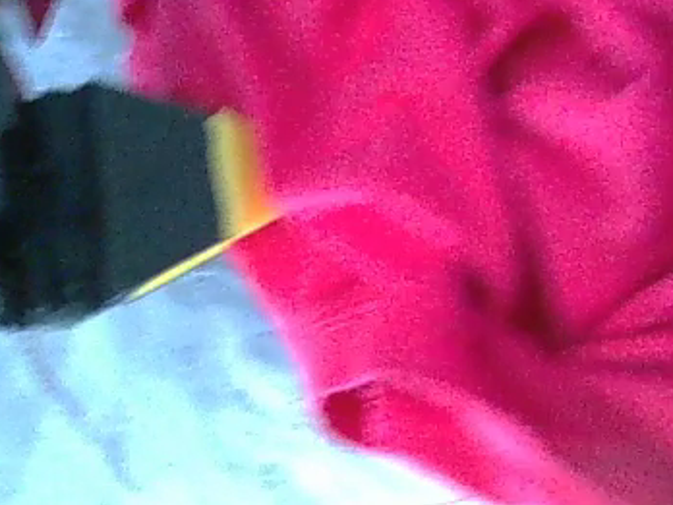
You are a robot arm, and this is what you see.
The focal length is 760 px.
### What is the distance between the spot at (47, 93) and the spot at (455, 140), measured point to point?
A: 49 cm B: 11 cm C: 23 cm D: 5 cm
B

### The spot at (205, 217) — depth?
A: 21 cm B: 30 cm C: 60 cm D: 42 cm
A

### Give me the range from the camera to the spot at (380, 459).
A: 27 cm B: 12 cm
A

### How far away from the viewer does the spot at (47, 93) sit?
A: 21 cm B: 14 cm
A

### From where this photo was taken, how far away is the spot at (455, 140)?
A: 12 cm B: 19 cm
B

